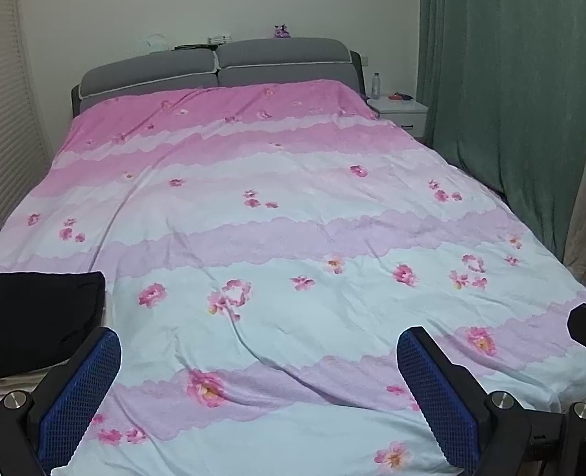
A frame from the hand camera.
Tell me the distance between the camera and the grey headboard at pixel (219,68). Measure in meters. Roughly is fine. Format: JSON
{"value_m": 1.83}
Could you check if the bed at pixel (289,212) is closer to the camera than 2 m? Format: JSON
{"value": true}
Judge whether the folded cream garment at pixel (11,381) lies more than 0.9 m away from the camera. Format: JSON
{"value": false}
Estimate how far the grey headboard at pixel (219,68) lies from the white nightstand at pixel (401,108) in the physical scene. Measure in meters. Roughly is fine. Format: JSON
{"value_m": 1.32}
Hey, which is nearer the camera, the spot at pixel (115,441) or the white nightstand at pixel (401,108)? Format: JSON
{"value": "spot at pixel (115,441)"}
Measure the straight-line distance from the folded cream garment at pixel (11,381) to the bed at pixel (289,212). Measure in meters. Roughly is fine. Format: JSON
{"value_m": 0.76}
